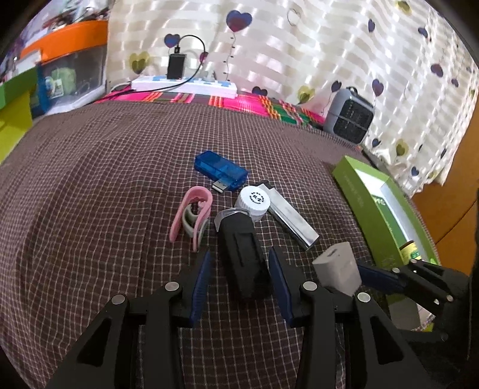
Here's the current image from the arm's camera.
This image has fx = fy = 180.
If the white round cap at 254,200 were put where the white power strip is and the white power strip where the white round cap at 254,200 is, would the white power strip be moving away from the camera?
no
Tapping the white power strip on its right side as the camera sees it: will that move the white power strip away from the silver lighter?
yes
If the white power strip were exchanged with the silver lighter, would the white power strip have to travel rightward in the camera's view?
yes
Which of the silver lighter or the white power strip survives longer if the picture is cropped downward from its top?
the silver lighter
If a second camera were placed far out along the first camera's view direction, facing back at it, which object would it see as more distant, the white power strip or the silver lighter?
the silver lighter
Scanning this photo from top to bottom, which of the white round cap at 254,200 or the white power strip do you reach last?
the white round cap
